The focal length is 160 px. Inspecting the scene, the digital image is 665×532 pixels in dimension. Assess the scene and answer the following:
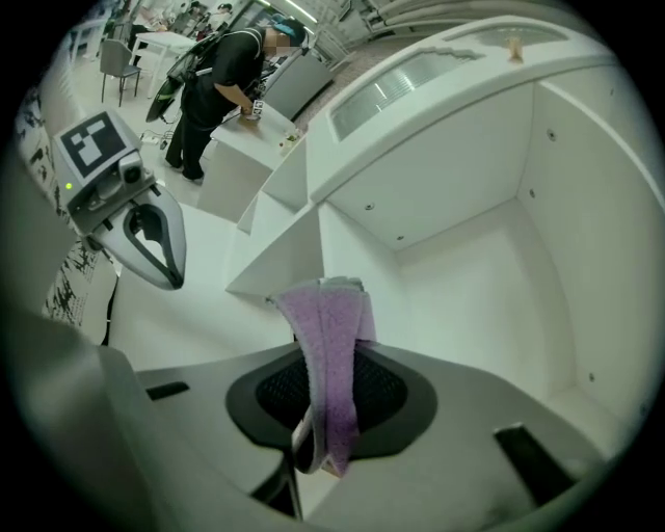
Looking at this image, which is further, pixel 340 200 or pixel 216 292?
pixel 216 292

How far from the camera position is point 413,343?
27.6cm

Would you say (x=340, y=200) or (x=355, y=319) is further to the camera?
(x=340, y=200)

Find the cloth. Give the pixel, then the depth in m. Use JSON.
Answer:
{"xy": [329, 360], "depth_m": 0.082}

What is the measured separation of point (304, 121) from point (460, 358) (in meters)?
2.254

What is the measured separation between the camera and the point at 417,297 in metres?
0.312

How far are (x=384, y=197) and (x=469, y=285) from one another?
236mm

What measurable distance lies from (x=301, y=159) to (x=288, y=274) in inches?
12.78

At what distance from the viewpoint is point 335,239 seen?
183mm

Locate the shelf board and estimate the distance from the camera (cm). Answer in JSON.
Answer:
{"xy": [457, 300], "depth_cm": 25.5}

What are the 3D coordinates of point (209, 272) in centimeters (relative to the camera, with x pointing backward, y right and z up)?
(-47.7, -44.3, -3.3)

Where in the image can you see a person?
(217, 88)

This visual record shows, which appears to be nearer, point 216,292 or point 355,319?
point 355,319

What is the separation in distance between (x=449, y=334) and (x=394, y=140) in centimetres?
33.3

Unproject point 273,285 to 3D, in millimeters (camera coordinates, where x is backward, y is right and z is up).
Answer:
(-499, -196, -72)

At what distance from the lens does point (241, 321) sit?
1.645ft

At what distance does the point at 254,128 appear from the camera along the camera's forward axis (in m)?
0.990

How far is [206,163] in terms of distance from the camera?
130.3cm

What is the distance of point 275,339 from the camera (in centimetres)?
56.3

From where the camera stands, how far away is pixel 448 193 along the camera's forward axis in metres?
0.202
